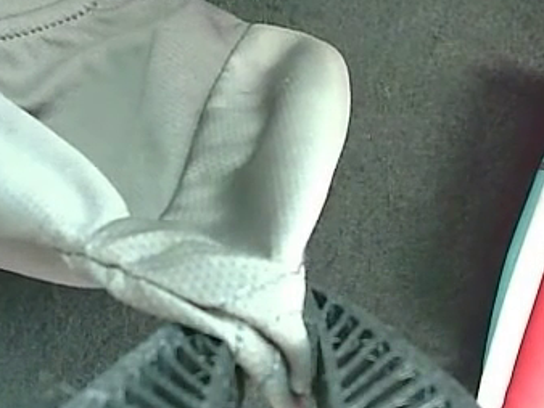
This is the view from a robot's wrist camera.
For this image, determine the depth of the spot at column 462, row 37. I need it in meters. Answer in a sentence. The z-distance from the camera to the spot at column 462, row 37 is 0.266 meters.
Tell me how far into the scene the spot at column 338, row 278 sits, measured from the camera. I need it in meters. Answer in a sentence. Along the camera's viewing axis, the spot at column 338, row 278 is 0.269 meters out.
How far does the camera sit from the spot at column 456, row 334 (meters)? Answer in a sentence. The distance between the lens and the spot at column 456, row 334 is 0.274 meters.
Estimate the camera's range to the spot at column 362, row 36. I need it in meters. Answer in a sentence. The z-distance from the camera to the spot at column 362, row 36 is 0.264 meters.
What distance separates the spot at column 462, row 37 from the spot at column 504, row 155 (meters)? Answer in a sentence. The 3D distance between the spot at column 462, row 37 and the spot at column 504, row 155 comes to 0.047 meters.
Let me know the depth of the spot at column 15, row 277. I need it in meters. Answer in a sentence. The scene depth at the spot at column 15, row 277 is 0.262 meters.
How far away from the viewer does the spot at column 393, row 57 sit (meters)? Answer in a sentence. The spot at column 393, row 57 sits 0.265 meters from the camera.
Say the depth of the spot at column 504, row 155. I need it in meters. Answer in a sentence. From the lens, the spot at column 504, row 155 is about 0.270 meters away.
